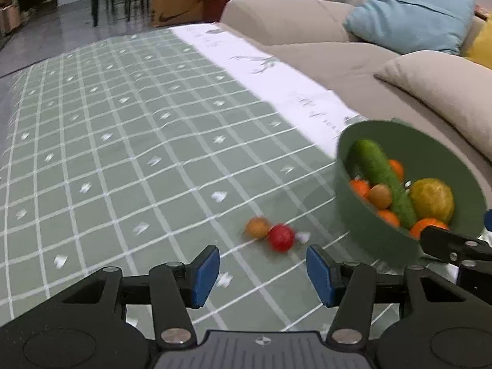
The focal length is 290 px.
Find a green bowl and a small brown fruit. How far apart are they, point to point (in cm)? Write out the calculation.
Green bowl: at (468, 175), depth ≈ 30.2 cm
Small brown fruit: at (258, 227), depth ≈ 28.7 cm
Offset in the image plane ≈ 26.9 cm
Depth offset = 30.2 - 28.7 = 1.5 cm
Straight-line distance = sqrt(offset in the image plane^2 + depth offset^2) = sqrt(26.9^2 + 1.5^2) = 26.9 cm
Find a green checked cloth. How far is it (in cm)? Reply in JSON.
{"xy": [124, 140], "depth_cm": 38.6}
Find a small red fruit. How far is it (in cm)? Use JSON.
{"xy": [281, 238], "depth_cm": 27.9}
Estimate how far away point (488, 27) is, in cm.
64.5
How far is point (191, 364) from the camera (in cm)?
5.1
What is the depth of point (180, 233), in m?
0.292
